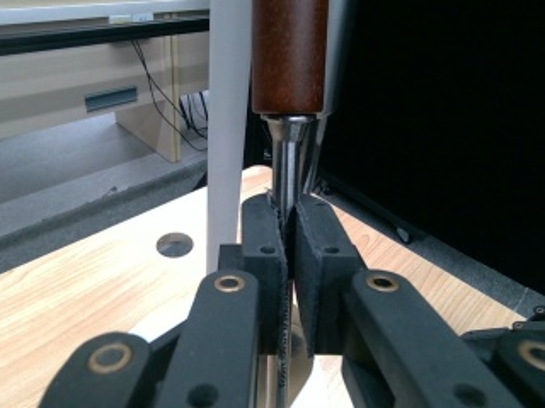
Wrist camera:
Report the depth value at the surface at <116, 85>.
135.4 centimeters
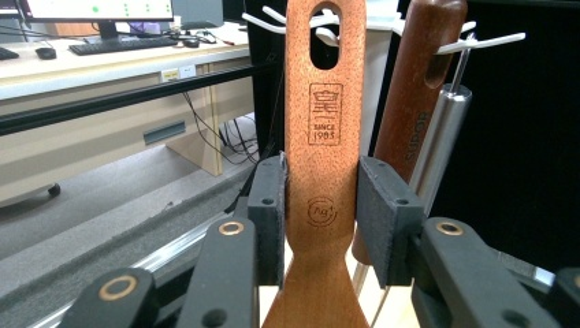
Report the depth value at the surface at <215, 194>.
161.0 centimeters
